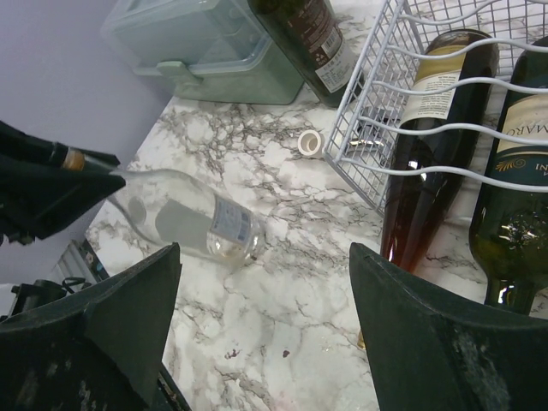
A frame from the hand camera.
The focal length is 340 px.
Q1. Looking at the image, is the wine rack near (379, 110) situated on the gripper's left or right?
(1) right
(2) left
A1. 1

Q2. In the approach direction, what's the distance between the fingertips and the dark green bottle near (301, 26)?
(1) 166 mm
(2) 642 mm
(3) 326 mm
(4) 84 mm
A2. 3

Q3. How far past the fingertips, in the pointing direction, is the wine rack?
(1) 1256 mm
(2) 290 mm
(3) 603 mm
(4) 139 mm
A3. 2

Q4. Is the gripper lined up with the dark green bottle near (301, 26) to within 20 mm?
(1) No
(2) Yes
A4. 1

